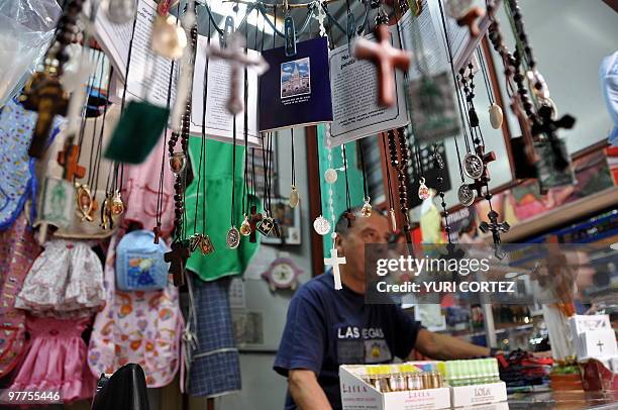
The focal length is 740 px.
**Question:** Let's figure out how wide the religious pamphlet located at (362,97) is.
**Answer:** Roughly 10 cm.

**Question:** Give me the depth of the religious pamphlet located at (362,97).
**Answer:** Close to 99 cm.

